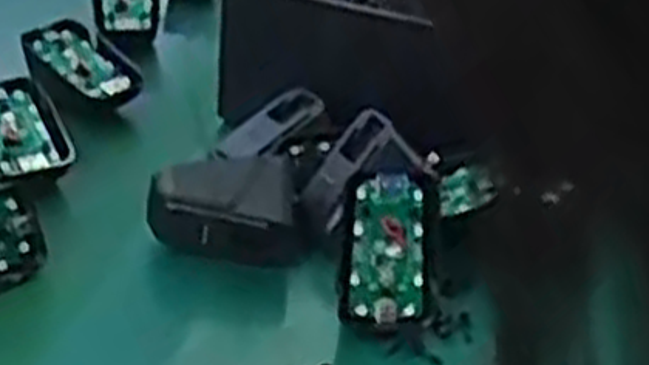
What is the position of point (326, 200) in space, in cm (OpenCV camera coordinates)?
(0.1, 0.9, 56.7)

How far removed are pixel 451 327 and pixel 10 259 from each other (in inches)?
8.00

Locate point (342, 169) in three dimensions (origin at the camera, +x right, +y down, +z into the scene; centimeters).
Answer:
(0.9, -0.6, 57.0)

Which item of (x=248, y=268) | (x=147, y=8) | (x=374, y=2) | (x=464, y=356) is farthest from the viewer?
(x=147, y=8)

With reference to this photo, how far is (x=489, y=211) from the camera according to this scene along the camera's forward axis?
1.825 ft

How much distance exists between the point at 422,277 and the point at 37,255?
0.591 ft

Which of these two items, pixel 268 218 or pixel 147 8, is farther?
pixel 147 8

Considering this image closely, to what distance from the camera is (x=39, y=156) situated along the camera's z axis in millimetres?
623

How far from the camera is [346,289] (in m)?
0.513

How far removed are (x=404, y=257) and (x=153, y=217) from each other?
128 mm

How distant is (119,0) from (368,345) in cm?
37.7

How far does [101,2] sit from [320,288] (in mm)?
318

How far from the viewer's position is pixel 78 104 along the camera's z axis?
27.51 inches

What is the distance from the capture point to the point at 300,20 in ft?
2.367

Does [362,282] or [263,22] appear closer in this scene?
[362,282]

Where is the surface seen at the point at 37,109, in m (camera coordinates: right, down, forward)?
(-0.153, -0.039, 0.642)

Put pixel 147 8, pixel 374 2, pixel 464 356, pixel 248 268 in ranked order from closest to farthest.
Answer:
pixel 464 356, pixel 248 268, pixel 374 2, pixel 147 8

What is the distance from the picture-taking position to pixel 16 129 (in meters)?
0.626

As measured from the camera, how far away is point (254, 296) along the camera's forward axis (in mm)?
564

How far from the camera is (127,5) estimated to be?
795mm

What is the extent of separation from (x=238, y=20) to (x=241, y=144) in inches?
3.71

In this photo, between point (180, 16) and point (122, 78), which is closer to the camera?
point (122, 78)

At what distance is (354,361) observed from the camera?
495 mm
